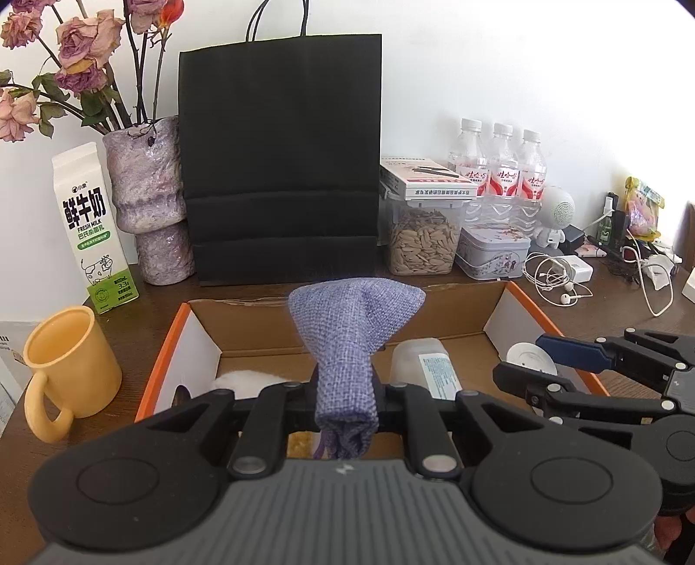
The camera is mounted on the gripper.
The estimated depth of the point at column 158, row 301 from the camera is 40.1 centimeters.
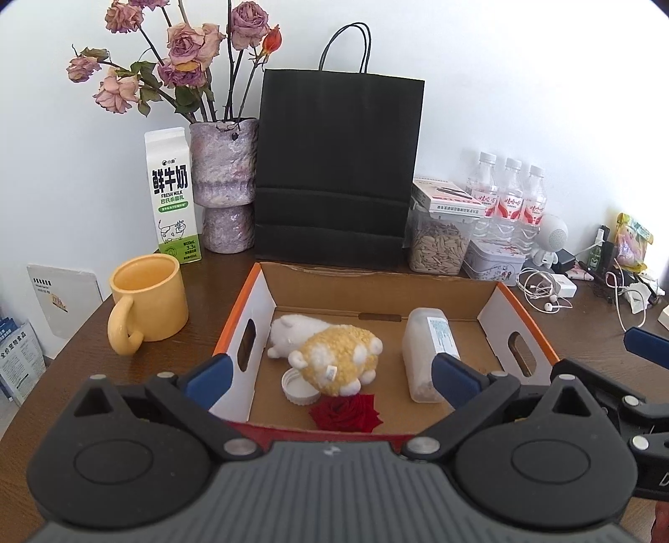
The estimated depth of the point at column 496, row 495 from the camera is 4.1 centimeters.
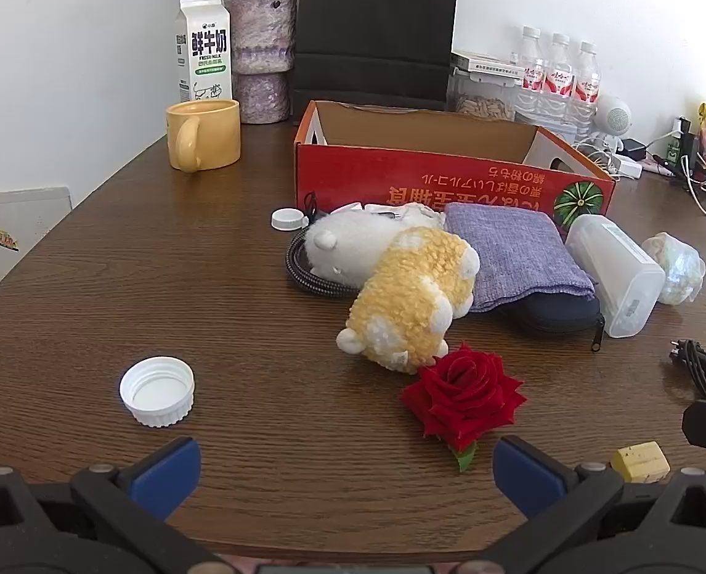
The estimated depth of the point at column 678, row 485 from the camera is 7.0 centimeters.
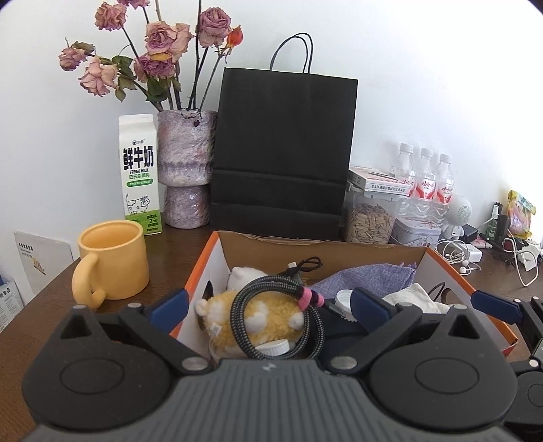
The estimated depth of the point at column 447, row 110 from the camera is 48.5 centimeters.
